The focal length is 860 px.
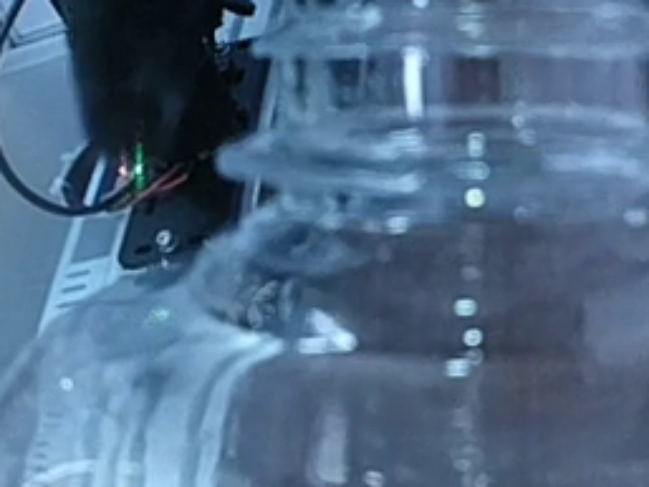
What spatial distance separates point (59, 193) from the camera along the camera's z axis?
1.841 ft

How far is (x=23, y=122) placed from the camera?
64.0 cm

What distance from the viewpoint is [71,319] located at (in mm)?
475

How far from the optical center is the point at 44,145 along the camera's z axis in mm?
607

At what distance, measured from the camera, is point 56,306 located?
48.7 cm
